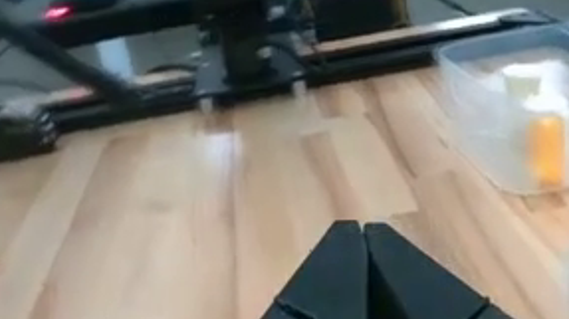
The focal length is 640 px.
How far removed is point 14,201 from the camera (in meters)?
0.603

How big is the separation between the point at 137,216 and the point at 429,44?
0.440 meters

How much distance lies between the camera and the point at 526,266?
1.272 ft

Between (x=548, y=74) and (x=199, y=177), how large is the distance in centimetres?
33.5

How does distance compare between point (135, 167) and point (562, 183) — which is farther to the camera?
point (135, 167)

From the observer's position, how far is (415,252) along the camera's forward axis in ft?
0.301

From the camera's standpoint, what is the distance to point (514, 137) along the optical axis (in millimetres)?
447

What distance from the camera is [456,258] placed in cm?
40.5

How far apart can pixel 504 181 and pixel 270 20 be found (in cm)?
36.9

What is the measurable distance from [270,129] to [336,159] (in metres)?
0.114

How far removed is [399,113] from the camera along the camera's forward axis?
0.642 m

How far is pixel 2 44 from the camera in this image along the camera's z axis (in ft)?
2.402

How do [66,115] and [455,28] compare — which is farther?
[455,28]

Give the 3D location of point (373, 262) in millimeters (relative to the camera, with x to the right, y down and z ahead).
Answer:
(12, 14, 89)

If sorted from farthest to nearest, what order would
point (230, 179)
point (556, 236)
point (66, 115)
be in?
point (66, 115)
point (230, 179)
point (556, 236)

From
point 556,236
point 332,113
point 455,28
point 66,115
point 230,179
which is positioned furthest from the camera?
point 455,28

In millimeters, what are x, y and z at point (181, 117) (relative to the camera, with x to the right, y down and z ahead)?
(-116, -48, 739)

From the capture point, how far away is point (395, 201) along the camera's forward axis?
1.593 ft

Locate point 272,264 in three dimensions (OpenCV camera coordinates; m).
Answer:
(-0.007, 0.070, 0.437)

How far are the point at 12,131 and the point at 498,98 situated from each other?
50.2 centimetres

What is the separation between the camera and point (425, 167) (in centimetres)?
52.4

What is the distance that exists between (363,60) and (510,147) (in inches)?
13.11

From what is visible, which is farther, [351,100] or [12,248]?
[351,100]
